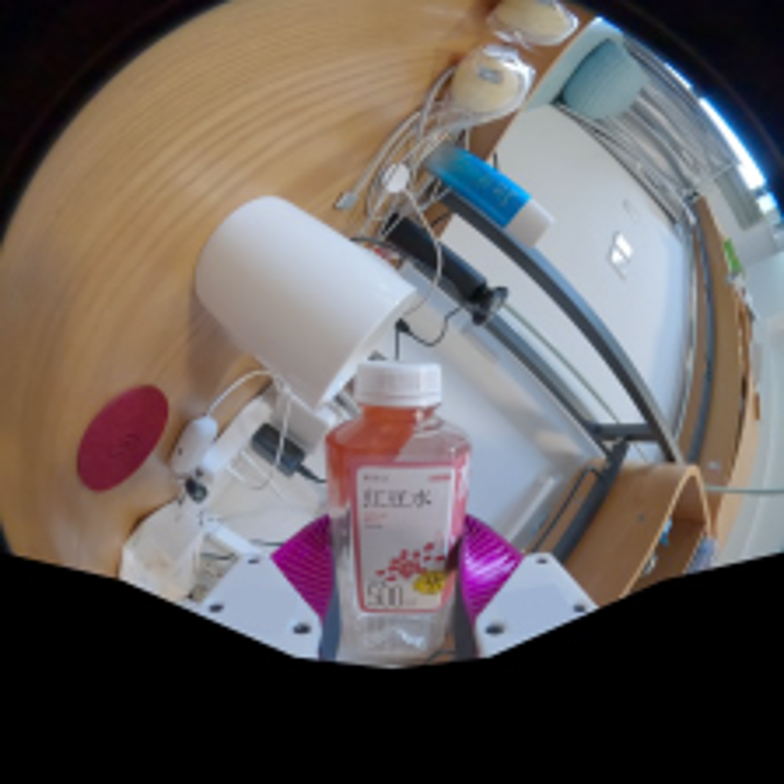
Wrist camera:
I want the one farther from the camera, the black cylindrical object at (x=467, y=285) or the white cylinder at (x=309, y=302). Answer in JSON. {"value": "black cylindrical object"}
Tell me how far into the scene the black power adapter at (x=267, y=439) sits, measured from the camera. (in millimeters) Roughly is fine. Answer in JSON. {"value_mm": 332}
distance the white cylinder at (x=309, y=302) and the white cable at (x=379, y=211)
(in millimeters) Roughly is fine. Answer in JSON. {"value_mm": 196}
